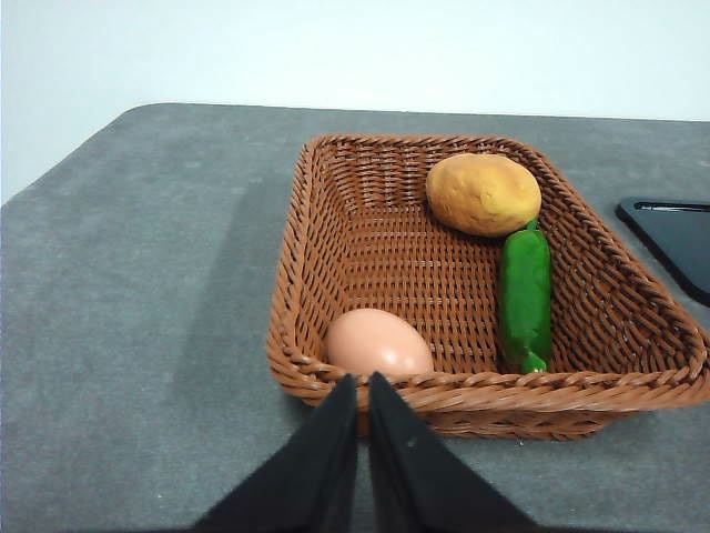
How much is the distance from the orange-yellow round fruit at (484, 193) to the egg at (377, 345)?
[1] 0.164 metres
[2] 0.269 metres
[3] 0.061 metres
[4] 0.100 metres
[1]
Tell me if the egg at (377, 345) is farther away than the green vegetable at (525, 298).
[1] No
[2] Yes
[1]
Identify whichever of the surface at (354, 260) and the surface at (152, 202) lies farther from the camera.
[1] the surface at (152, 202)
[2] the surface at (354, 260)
[1]
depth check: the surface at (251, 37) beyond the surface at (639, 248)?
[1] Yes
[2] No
[1]
